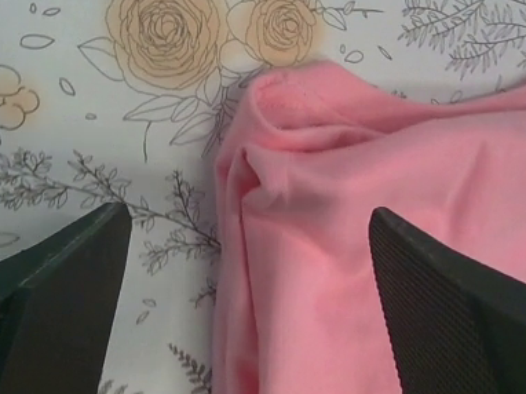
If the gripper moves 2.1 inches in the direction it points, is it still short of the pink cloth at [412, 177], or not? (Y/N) N
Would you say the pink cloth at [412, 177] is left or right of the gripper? right
